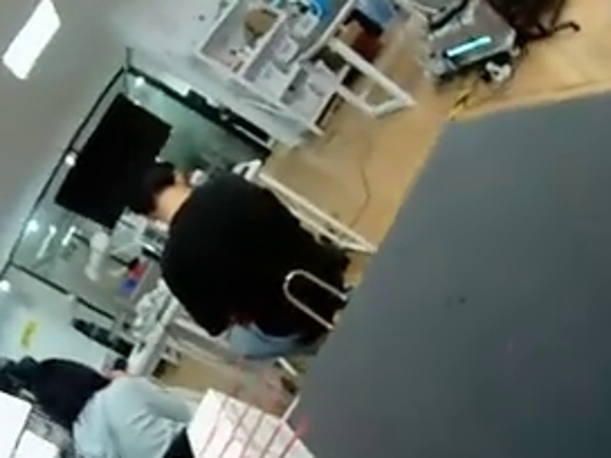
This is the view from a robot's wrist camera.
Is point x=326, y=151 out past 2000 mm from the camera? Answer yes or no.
yes
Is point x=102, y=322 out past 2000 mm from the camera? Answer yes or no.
yes
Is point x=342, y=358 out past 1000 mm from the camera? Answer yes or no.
no
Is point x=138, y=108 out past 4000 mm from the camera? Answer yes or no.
no
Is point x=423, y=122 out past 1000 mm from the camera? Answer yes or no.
yes
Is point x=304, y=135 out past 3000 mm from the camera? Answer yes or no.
yes
